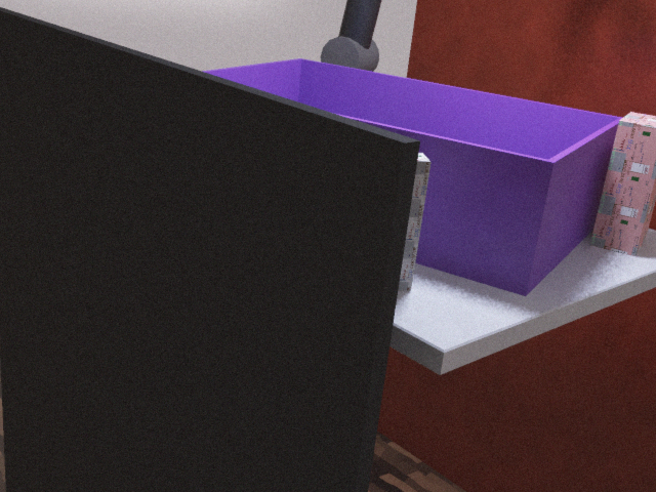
For the log: distance between the point at 617,191 and the box at 632,182, in inches? No need to be exact. Tell me briefly.
Answer: It comes to 1 inch.
Please estimate how far the point at 538,116 lies from the point at 644,212. In inches, please. No need to be exact. Tell me briefly.
Answer: Roughly 10 inches in a straight line.
which is nearer, the point at 261,440 or the point at 451,265
Tell me briefly.
Answer: The point at 261,440 is nearer.
Can you tell how far the box at 632,182 is from the camera, in inches? No need to be exact. Tell me briefly.
Answer: About 46 inches.
How far from the camera would you say the point at 164,401 is, in inches? No need to be exact. Tell me briefly.
Answer: The camera is 42 inches from the point at 164,401.
Tell me if the point at 617,191 is beyond 100 inches from the camera.
Answer: No.
Guess how far the point at 588,131 is from the lens. In inches, please. No need to be exact. Tell me briefly.
Answer: It's roughly 51 inches from the lens.
